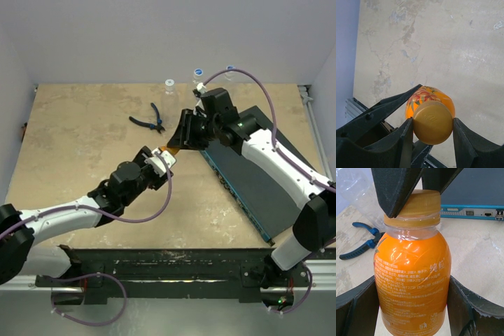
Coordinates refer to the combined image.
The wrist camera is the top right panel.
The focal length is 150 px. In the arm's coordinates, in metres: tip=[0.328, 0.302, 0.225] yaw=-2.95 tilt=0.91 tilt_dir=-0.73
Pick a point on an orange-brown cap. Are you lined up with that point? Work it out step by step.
Orange-brown cap: at (432, 122)
Where the gripper would land if lowered straight down: (433, 122)
Gap right in the picture ≈ 0.005 m
Gap up in the picture ≈ 0.003 m
Picture right, in the arm's axes = (cos(yaw), sin(yaw)) = (cos(-2.95), sin(-2.95)) = (-0.982, -0.190)
Picture up, in the arm's axes = (-sin(yaw), cos(yaw)) = (0.190, -0.982)
Move = gap right × picture right + gap up × picture up = 0.005 × (-0.982, -0.190) + 0.003 × (0.190, -0.982) = (-0.004, -0.004) m
Goal = tip + move = (0.328, 0.302) + (-0.004, -0.004) = (0.324, 0.298) m
Length of the move = √((-0.004)² + (-0.004)²) = 0.006 m
Lined up (within 0.02 m)? 0.006 < 0.02, so yes
